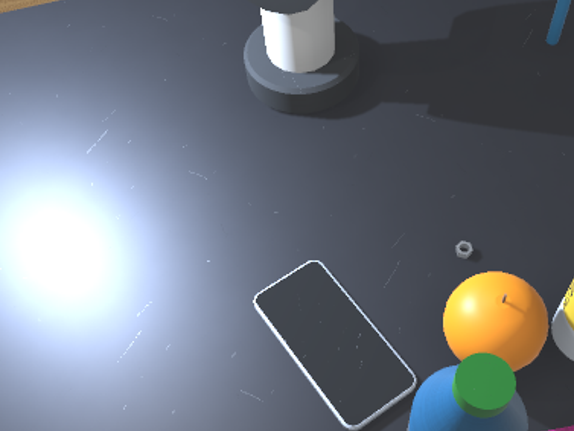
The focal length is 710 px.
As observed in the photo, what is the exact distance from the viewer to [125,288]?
62.6cm

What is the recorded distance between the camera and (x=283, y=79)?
701mm

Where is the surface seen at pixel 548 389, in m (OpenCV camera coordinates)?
(0.206, 0.136, 0.540)

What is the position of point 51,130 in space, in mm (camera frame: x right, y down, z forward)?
(-238, -85, 738)

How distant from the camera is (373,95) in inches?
28.64

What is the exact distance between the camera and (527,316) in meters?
0.50

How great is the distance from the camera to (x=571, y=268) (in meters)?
0.60

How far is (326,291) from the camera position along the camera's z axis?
0.60 m

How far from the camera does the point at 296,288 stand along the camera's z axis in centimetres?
60.1

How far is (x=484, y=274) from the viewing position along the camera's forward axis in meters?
0.53

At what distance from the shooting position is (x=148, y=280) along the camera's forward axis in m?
0.63

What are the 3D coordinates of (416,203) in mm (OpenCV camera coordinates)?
(119, -11, 649)
